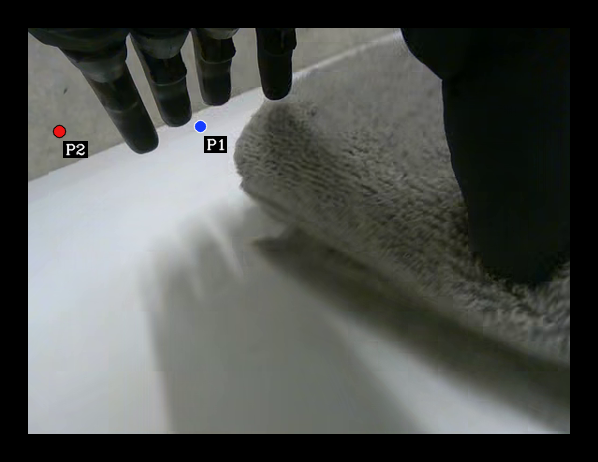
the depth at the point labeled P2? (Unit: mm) 561
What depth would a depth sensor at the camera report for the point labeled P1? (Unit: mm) 563
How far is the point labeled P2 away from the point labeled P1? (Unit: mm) 222
